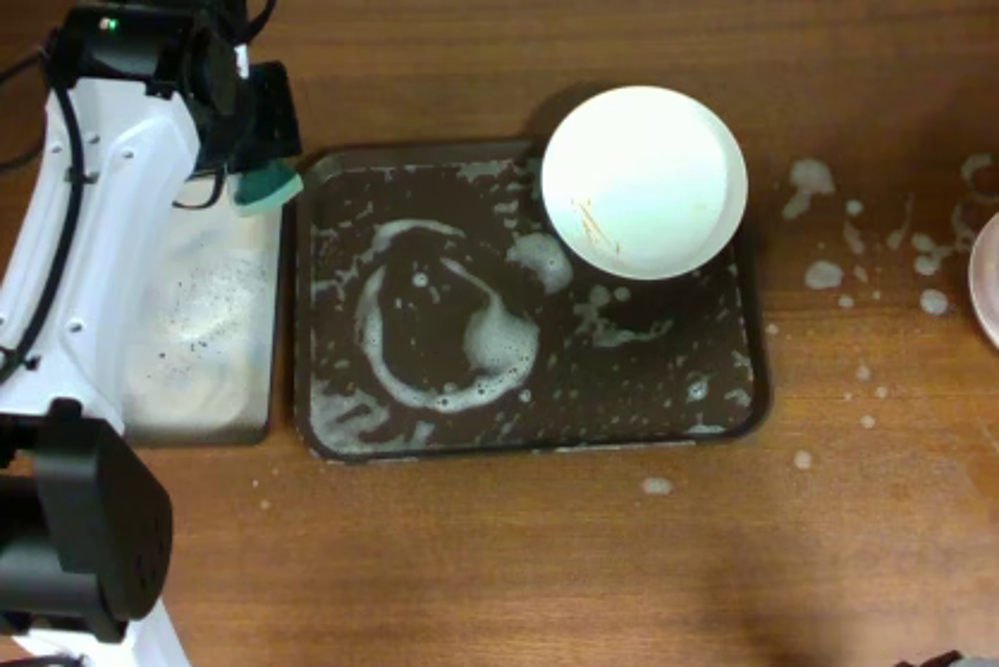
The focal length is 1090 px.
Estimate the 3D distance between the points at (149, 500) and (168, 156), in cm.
16.9
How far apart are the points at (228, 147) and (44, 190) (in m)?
0.201
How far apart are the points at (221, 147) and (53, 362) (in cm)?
25.9
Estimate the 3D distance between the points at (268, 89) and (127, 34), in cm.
18.8
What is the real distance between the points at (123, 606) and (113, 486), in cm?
6.3
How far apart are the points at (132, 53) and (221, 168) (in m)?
0.197
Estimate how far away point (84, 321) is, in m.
0.478
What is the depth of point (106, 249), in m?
0.497
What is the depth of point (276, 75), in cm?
74.2
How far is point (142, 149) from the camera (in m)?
0.525
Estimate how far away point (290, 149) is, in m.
0.740
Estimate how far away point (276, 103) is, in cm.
74.1
